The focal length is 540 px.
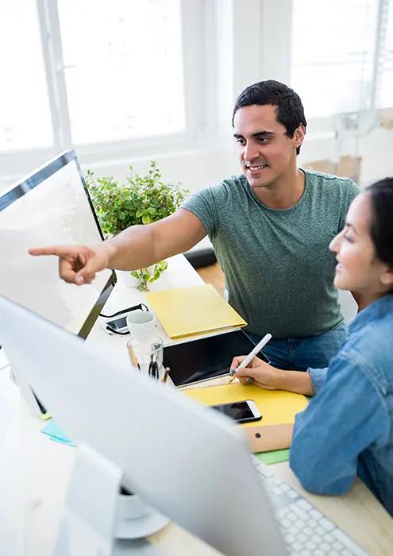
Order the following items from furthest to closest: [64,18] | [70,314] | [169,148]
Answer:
[169,148] → [64,18] → [70,314]

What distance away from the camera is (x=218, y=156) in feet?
11.2

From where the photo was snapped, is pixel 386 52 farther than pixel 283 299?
Yes

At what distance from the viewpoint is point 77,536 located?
0.69m

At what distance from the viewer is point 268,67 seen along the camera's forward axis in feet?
10.4

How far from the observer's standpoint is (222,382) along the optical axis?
119cm

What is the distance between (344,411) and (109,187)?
3.66 ft

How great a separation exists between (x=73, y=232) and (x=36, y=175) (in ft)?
0.66

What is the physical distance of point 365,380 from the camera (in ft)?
2.59

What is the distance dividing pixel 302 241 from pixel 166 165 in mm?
1838

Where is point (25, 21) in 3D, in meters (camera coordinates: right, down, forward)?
(-0.87, -1.31, 2.76)

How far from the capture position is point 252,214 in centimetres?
160

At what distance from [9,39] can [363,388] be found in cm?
268

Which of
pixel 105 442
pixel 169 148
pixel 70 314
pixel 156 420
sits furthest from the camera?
pixel 169 148

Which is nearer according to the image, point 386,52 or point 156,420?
point 156,420

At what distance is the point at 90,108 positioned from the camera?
3.06 m

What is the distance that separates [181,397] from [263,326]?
3.98 ft

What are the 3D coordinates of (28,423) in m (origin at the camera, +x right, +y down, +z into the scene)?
(-0.33, 0.29, 1.07)

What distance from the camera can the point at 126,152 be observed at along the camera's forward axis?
10.6ft

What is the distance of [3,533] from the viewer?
0.88 meters

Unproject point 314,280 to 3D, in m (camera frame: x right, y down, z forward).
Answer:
(0.36, 0.01, 1.62)

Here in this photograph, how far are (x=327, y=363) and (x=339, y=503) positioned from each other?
0.82 m

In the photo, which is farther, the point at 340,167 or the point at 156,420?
the point at 340,167
